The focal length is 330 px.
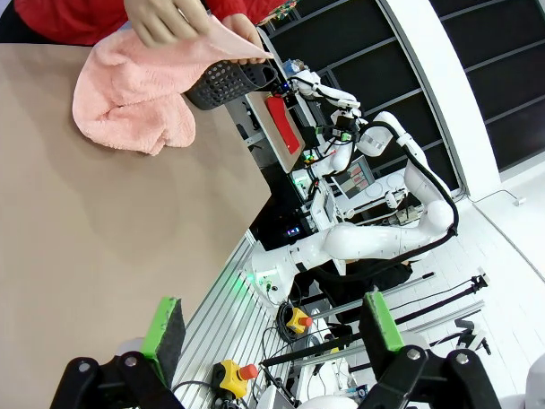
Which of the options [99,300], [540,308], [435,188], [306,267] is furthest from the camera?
[540,308]

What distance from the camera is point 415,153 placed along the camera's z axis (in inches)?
40.15

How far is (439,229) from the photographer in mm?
938

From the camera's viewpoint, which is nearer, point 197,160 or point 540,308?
point 197,160

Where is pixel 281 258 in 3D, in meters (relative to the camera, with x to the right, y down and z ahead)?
(0.030, 0.189, 1.125)

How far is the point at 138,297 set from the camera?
1.569ft

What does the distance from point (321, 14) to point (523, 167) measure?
12.960ft

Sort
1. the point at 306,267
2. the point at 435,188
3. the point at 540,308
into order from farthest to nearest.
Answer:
the point at 540,308
the point at 306,267
the point at 435,188

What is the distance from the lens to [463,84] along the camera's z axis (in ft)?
12.699

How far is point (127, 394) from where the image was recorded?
0.106m

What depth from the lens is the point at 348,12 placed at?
4122 millimetres

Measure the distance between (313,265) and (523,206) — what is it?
411.9 centimetres

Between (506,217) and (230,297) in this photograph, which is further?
(506,217)

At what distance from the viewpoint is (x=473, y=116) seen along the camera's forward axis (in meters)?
4.009

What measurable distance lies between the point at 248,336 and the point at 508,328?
104.55 inches

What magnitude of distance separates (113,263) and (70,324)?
133 millimetres

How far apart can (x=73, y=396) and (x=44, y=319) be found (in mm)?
316

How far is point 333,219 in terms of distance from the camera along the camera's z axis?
2.638m

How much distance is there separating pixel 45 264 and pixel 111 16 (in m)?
0.546

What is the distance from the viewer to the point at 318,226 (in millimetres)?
2219

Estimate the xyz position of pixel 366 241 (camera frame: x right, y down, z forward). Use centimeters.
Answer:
(30.4, 12.0, 102.3)

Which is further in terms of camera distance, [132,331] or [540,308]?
[540,308]

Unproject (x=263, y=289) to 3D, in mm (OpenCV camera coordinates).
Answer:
(-34, 299, 1123)
